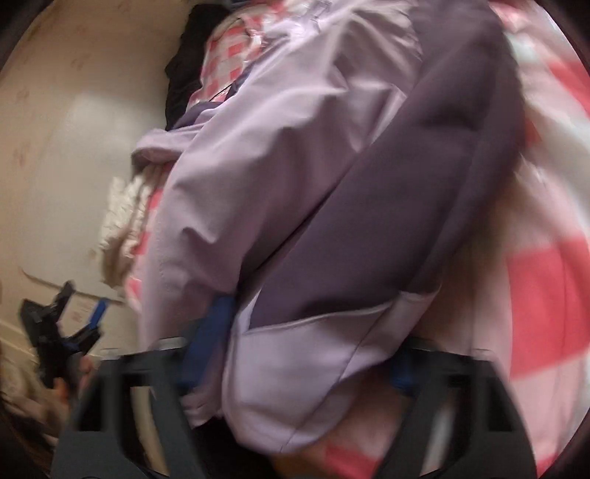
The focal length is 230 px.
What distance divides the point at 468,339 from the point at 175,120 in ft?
3.04

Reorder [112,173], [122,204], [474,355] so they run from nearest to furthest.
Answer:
[474,355]
[122,204]
[112,173]

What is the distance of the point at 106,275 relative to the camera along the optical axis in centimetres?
46.8

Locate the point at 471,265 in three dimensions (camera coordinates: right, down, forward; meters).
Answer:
(0.084, 0.010, 0.083)

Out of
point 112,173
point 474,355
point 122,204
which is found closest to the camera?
point 474,355

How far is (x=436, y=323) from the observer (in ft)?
0.29

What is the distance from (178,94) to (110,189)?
446 mm

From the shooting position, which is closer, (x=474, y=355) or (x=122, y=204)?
(x=474, y=355)

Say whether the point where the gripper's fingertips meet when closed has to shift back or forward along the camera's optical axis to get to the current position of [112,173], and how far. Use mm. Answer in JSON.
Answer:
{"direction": "forward", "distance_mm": 531}

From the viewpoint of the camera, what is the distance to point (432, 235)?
7.0cm

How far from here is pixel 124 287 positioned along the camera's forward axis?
0.45 meters

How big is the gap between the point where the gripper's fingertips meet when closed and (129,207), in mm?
543

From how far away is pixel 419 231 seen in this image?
70 mm

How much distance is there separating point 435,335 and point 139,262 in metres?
0.53

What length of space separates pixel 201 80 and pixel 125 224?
1.885ft

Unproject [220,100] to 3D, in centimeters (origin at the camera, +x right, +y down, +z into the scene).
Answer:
(-20.8, -40.9, 53.2)

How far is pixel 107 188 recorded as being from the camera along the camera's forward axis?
2.125 feet

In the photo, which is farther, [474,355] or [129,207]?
[129,207]

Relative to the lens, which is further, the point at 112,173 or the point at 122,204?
the point at 112,173

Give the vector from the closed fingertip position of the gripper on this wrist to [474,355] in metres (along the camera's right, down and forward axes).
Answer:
(0.082, 0.015, -0.059)

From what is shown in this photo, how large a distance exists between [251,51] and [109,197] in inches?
28.38

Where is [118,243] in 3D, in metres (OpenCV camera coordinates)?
(-0.417, 0.000, 0.427)

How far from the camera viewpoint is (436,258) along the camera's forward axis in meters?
0.07

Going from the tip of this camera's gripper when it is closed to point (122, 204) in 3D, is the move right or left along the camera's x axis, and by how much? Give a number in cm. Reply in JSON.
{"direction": "left", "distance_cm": 42.9}

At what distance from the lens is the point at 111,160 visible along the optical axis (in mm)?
654

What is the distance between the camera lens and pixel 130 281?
42.6 centimetres
